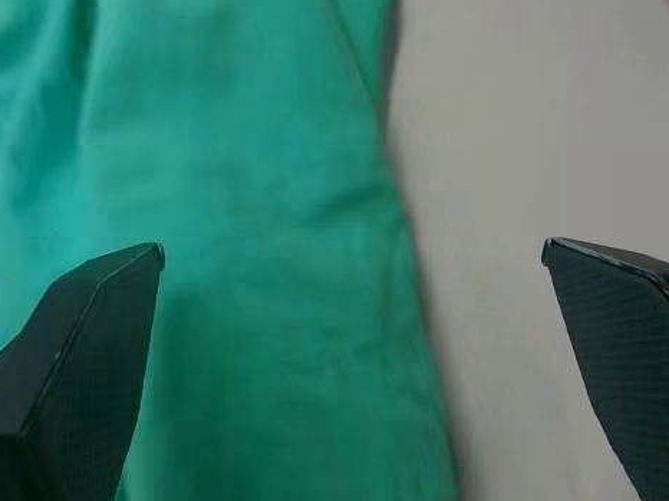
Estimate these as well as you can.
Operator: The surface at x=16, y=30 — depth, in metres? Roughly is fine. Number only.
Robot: 0.21
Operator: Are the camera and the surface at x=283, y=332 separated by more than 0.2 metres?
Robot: no
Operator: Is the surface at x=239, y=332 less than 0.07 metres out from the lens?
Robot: no
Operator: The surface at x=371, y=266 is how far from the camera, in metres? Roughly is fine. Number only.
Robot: 0.12
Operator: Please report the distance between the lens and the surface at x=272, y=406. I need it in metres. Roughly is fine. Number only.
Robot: 0.10
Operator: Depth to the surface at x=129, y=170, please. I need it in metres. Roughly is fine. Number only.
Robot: 0.13
